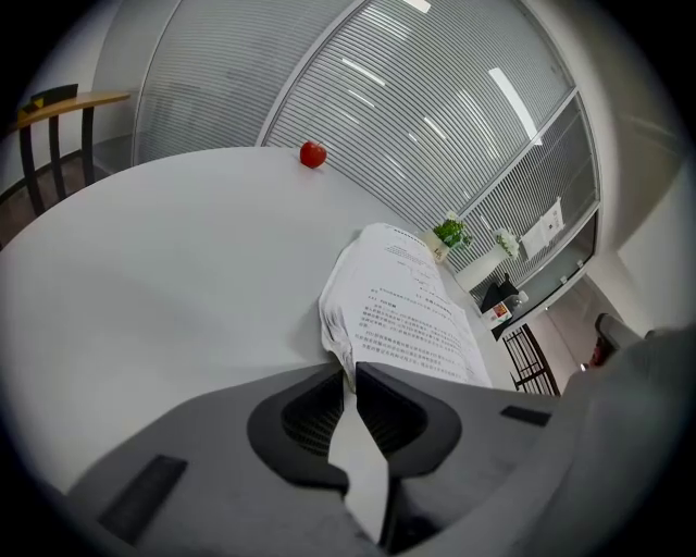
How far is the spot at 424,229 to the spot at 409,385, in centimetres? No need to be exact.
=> 103
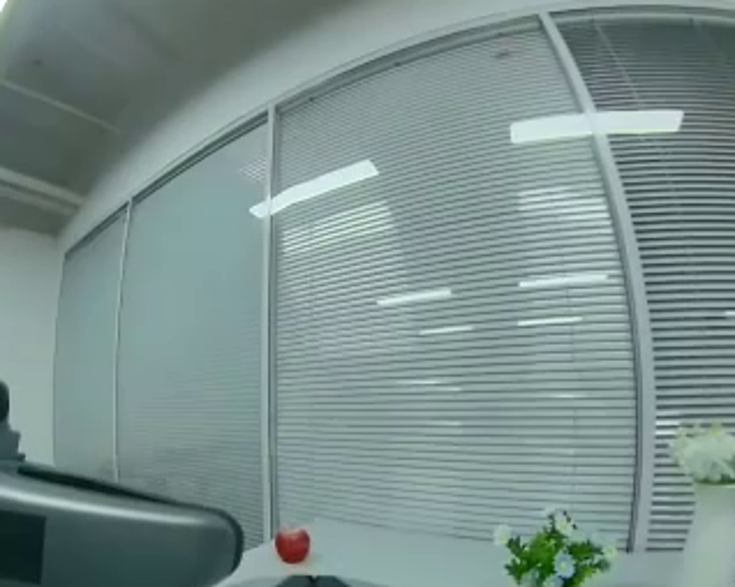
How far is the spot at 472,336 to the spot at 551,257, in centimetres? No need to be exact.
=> 30
